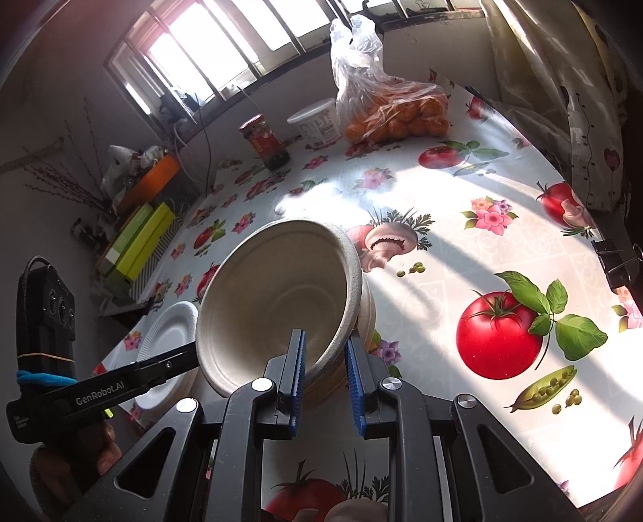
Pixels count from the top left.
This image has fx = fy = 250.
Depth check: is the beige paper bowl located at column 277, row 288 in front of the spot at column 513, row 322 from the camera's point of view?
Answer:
no
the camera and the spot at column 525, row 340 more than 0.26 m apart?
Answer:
no
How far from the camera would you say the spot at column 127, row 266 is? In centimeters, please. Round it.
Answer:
It's 54 cm away.
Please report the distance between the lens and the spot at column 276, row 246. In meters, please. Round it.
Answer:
Close to 0.20 m.
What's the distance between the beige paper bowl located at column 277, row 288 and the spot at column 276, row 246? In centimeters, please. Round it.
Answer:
The distance is about 4 cm.
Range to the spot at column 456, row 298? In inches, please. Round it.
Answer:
The depth is 7 in.
